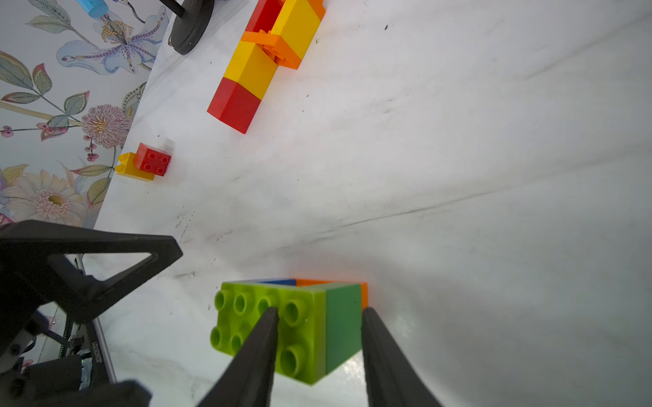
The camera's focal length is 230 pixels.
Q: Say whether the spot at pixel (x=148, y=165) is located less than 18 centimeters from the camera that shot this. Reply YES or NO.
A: NO
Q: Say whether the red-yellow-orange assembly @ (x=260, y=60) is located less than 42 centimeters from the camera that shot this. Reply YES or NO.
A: YES
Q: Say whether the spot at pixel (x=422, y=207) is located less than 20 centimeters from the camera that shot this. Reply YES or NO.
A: YES
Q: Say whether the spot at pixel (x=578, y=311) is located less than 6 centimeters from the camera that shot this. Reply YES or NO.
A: NO
